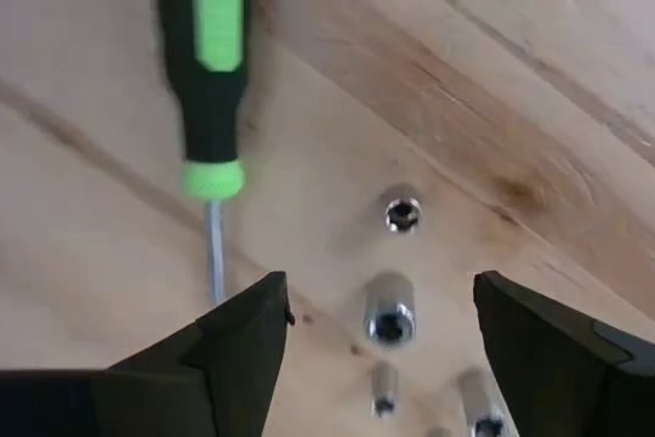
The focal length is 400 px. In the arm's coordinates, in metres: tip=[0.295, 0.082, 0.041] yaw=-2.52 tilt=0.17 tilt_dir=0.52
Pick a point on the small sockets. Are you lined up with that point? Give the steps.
Small sockets: pixel (391, 308)
Spot straight below the gripper: (395, 225)
Offset right in the image ≈ 0.000 m
Offset up in the image ≈ -0.027 m
Image right, in the arm's axes = (cos(yaw), sin(yaw)) = (cos(-2.52), sin(-2.52)) = (-0.813, -0.582)
Image up, in the arm's axes = (-sin(yaw), cos(yaw)) = (0.582, -0.813)
Move = offset right × image right + offset up × image up = 0.000 × (-0.813, -0.582) + (-0.027) × (0.582, -0.813) = (-0.016, 0.022) m
Target = tip + move = (0.295, 0.082) + (-0.016, 0.022) = (0.279, 0.104) m
Length of the move = √((-0.016)² + 0.022²) = 0.027 m
Lined up (within 0.02 m)? 0.027 ≥ 0.02, so no
